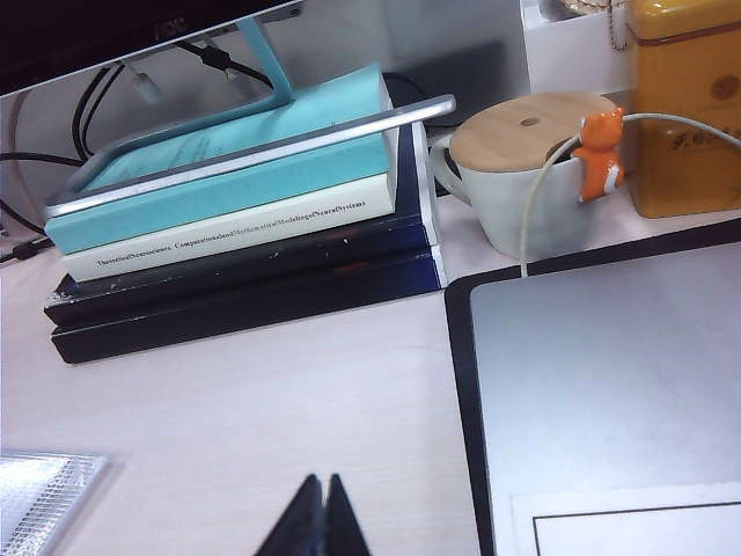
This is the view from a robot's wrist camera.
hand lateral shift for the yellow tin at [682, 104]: right: 7.1 inches
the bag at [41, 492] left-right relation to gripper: left
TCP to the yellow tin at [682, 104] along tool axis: 9.9 inches
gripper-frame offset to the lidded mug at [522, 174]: right: 3.4 inches; down: 1.0 inches; forward: 8.9 inches
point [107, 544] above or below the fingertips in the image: below
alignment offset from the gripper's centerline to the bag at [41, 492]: left: 7.2 inches; down: 7.0 inches
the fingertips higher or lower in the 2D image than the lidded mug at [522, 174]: lower
